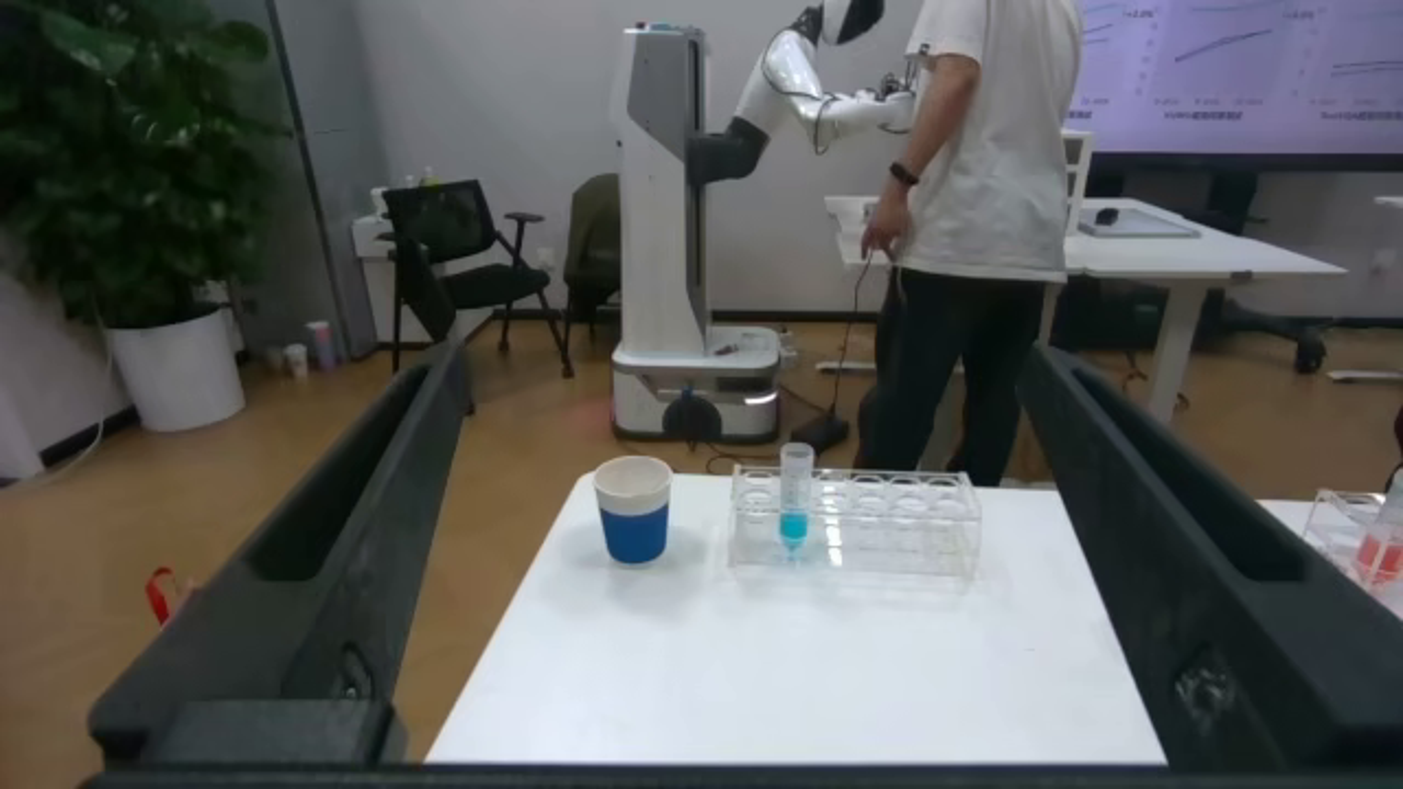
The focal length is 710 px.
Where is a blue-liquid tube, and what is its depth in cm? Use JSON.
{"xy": [796, 456], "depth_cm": 66.9}
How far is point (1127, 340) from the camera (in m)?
3.220
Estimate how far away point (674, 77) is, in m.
2.057
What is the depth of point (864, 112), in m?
1.739
